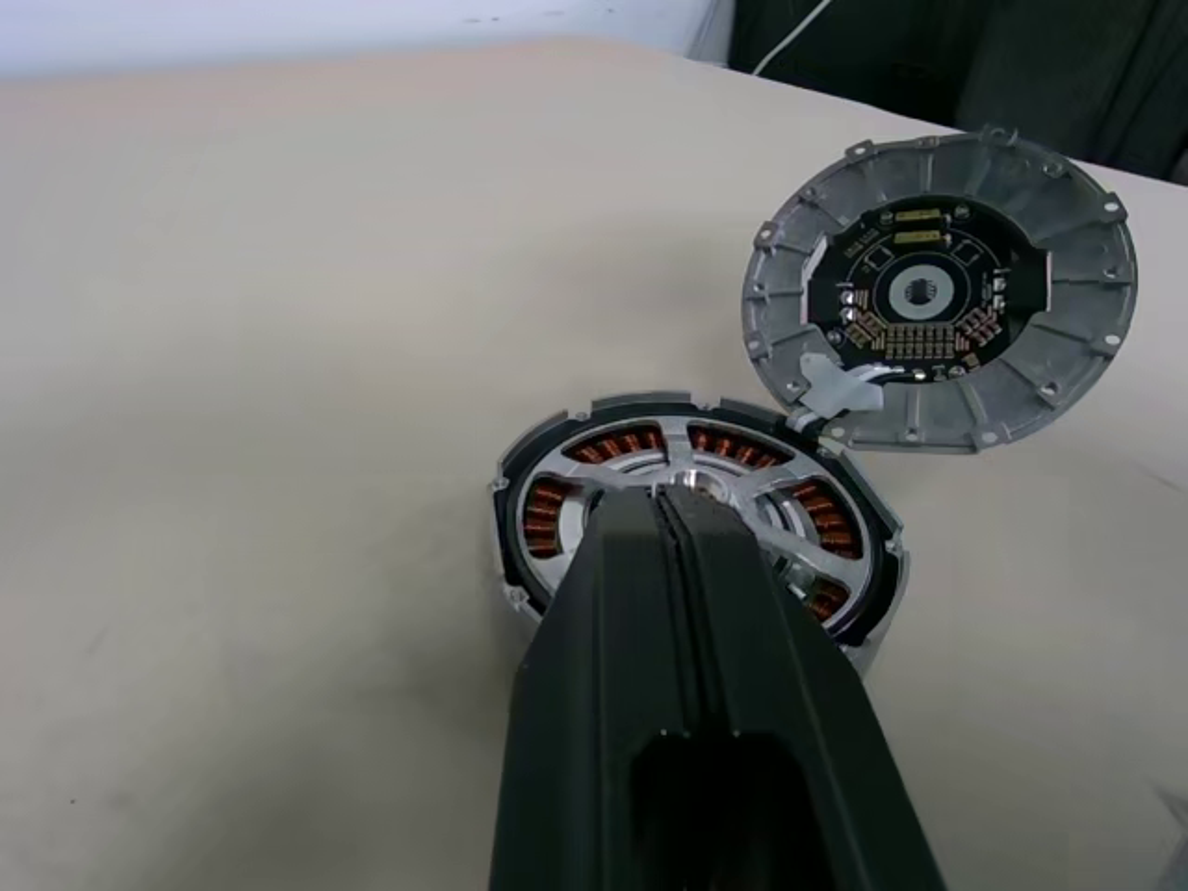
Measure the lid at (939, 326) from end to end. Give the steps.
Actual span ≈ 7.1 cm
Edge pixels: (939, 138), (939, 450)
Span in the image = 450 − 138 = 312 px
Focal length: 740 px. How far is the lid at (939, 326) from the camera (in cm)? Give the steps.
Depth = focal length × actual span ÷ span in the image = 740 × 7.1 ÷ 312 = 16.8 cm
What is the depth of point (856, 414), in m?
0.163
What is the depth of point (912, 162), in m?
0.167
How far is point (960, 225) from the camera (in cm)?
16.6
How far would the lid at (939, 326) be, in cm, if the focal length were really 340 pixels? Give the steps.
Depth = focal length × actual span ÷ span in the image = 340 × 7.1 ÷ 312 = 7.7 cm
